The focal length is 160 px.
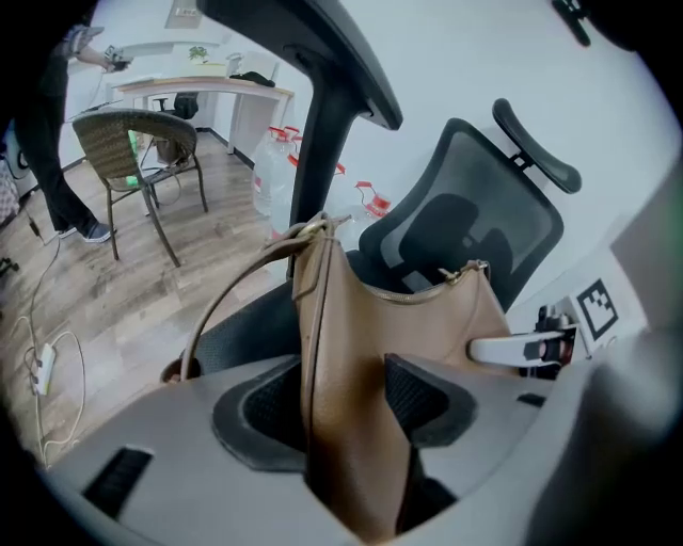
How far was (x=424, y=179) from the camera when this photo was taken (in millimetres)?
375

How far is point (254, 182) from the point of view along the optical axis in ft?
2.744

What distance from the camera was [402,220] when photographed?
39.7 cm

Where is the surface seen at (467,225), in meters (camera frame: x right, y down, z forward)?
(0.336, -0.129, 0.363)

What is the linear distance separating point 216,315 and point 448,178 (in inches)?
37.21

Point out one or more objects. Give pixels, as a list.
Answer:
- leather (356, 351)
- wicker chair (139, 149)
- person (49, 117)

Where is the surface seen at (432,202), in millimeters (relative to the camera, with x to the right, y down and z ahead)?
(239, -192, 380)

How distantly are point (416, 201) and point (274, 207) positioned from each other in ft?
1.506

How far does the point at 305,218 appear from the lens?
8.17 inches

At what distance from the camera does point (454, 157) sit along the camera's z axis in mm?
365

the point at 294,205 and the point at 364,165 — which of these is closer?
the point at 294,205

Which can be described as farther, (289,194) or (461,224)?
(289,194)

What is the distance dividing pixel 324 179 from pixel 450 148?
0.485 metres

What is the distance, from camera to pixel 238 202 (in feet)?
3.140

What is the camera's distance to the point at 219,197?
915mm

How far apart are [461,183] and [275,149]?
87.5cm

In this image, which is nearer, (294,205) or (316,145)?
(316,145)

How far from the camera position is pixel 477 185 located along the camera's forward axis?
350 millimetres
